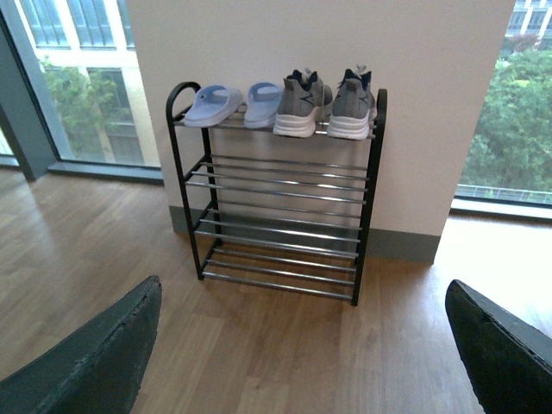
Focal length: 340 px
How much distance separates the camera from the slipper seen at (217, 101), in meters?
0.909m
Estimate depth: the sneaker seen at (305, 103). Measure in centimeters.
77.6cm
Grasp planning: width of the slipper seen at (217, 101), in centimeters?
12.2cm
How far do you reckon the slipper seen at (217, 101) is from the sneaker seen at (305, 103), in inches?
10.3in
